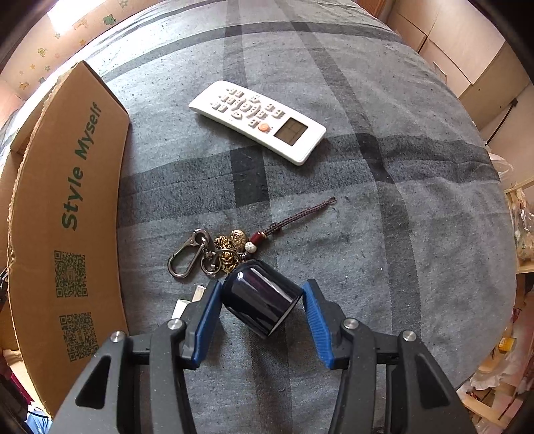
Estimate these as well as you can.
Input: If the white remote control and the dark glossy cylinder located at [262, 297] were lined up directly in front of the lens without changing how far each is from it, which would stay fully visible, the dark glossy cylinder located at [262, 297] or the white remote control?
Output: The dark glossy cylinder
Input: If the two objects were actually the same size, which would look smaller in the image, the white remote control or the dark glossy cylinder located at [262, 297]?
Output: The white remote control
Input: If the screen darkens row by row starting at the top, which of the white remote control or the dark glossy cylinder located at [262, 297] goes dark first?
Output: The white remote control
